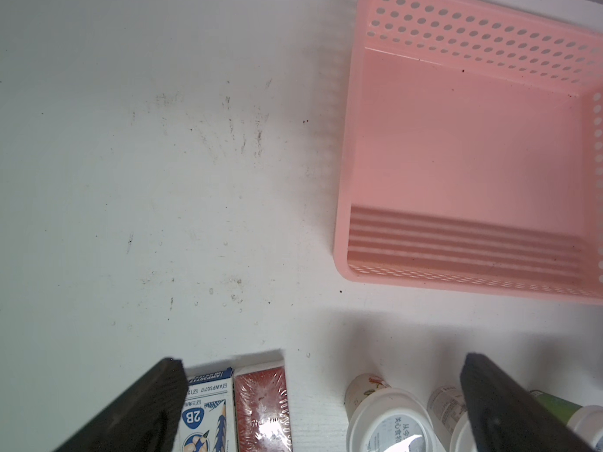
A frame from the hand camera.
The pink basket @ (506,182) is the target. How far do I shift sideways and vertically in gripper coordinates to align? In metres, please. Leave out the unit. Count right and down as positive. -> 0.217, 0.049
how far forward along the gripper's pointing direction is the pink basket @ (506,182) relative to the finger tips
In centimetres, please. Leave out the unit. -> 26.2
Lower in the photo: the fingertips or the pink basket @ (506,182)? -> the fingertips
